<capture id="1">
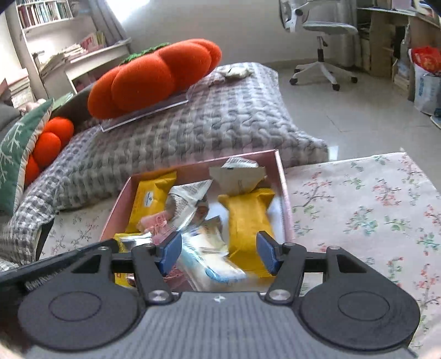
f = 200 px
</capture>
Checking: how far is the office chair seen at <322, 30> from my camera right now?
35.7in
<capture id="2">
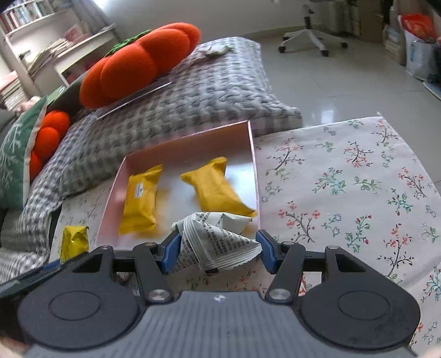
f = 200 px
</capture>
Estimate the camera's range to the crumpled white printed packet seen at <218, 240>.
4.8in
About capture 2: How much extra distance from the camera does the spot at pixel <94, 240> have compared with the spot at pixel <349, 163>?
2.9in
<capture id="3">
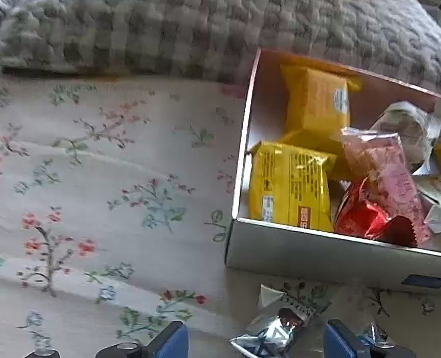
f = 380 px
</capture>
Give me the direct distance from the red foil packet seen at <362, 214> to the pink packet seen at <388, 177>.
1.5in
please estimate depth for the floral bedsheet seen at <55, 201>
9.0in
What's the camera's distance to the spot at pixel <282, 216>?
8.2in
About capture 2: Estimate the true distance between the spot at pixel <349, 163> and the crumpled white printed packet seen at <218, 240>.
9.5in
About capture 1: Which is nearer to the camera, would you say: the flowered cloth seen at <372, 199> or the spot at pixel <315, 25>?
The flowered cloth seen at <372, 199>
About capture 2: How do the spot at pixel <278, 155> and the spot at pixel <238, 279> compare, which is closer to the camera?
The spot at pixel <238, 279>
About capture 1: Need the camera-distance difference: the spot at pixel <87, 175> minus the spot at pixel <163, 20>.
-40.9in
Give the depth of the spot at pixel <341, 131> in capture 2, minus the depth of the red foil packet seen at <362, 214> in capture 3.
3.4in
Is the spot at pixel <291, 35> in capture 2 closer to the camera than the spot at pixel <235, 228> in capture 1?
No
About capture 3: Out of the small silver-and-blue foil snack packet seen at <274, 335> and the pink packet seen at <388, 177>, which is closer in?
The small silver-and-blue foil snack packet
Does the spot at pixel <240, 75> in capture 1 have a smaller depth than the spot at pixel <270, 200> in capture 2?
No
